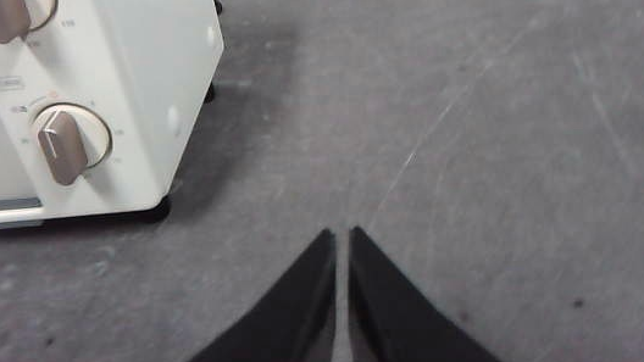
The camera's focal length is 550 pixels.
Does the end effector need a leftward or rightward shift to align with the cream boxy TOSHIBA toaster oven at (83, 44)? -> Left
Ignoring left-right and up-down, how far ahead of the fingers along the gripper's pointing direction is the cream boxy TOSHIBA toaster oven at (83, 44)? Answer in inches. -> 5.3 inches
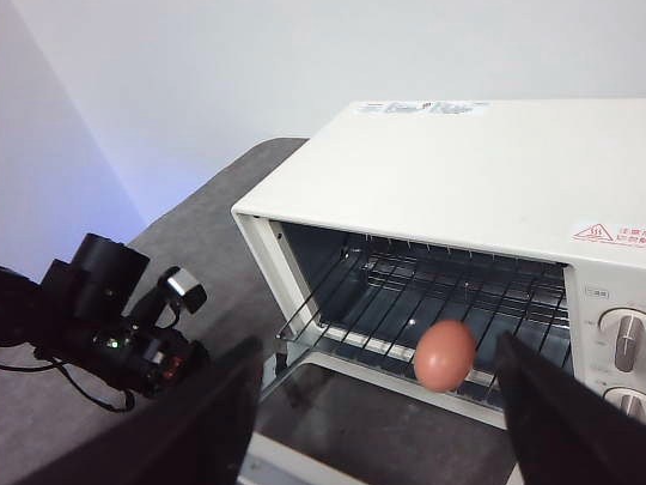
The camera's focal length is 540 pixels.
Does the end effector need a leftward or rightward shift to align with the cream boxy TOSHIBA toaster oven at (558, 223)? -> Right
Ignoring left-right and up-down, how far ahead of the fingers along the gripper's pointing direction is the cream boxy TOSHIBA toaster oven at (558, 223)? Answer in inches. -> 8.5 inches
